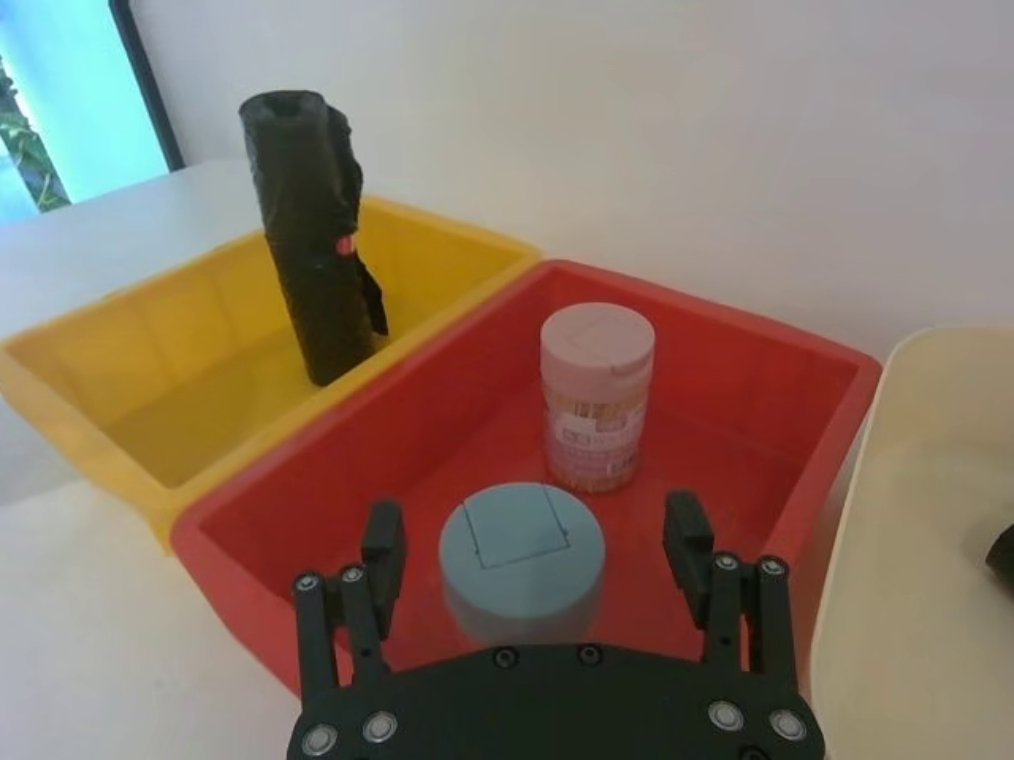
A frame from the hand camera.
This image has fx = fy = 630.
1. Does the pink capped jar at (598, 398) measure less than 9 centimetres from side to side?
Yes.
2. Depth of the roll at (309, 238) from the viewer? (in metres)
Estimated at 0.313 metres.
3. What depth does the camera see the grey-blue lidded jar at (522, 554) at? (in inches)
It's roughly 7.1 inches from the lens.
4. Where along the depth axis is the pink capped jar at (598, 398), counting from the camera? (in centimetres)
Around 26.2 centimetres.
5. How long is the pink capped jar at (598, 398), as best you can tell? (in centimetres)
It measures roughly 9.0 centimetres.
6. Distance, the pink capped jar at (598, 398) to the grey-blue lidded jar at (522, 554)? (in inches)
My estimate is 3.8 inches.
